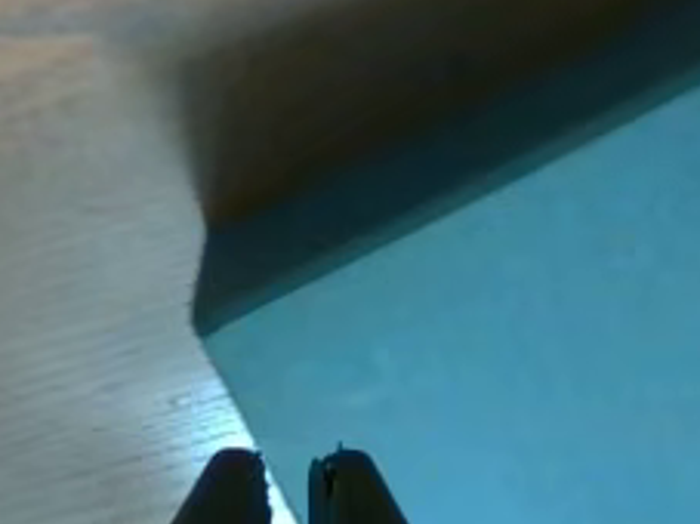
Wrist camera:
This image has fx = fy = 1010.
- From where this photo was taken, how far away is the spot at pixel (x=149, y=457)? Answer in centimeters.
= 31.1
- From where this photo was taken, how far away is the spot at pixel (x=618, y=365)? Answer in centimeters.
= 22.5
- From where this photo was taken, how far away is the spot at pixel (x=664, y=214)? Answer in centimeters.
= 21.6
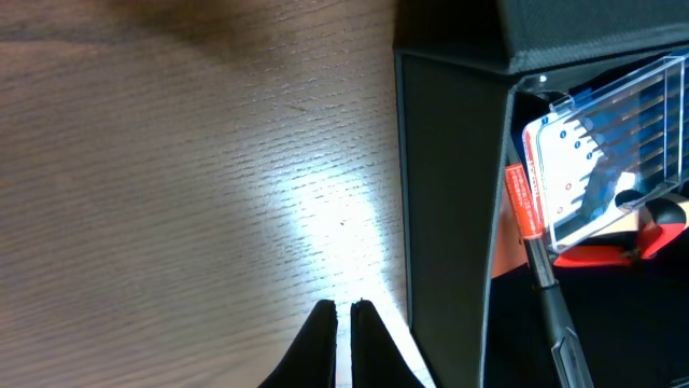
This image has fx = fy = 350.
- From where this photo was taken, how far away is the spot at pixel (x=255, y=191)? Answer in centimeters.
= 16.9
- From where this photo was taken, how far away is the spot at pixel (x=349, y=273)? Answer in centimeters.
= 20.4
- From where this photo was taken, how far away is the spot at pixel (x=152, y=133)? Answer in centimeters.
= 14.8
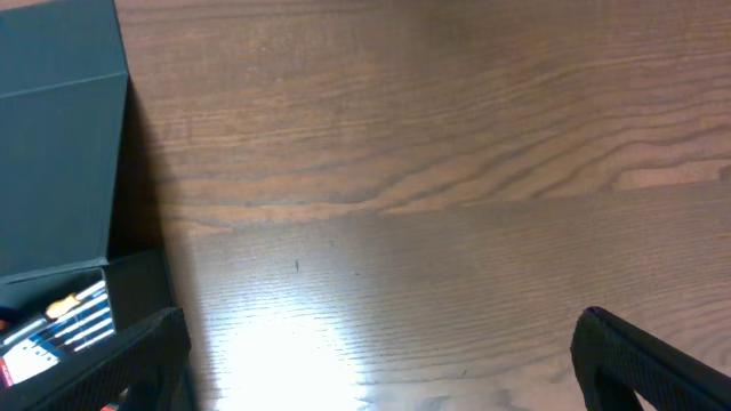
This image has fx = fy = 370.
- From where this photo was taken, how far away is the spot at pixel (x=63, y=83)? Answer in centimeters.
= 34.5
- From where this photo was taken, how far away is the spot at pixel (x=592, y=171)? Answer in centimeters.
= 34.7
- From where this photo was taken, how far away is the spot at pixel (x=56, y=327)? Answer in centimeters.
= 33.1
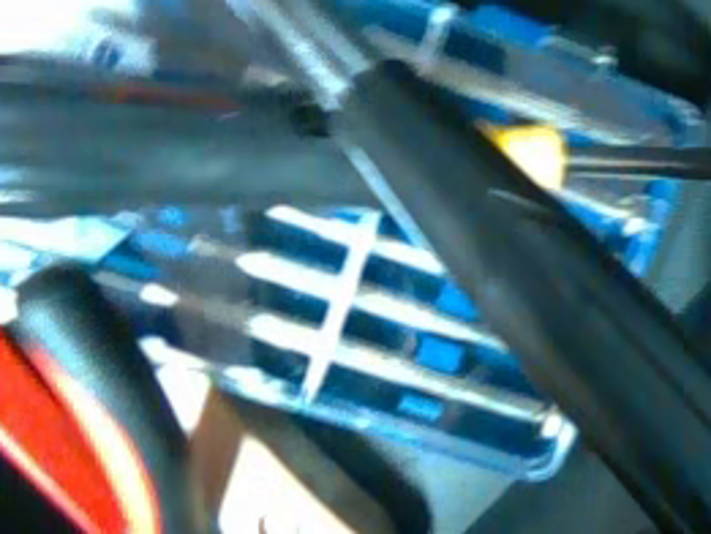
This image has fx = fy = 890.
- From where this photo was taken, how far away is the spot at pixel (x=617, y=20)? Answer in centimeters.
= 15.0
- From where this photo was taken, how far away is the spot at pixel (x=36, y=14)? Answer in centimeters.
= 14.7
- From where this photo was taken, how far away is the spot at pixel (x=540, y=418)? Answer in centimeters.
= 15.0
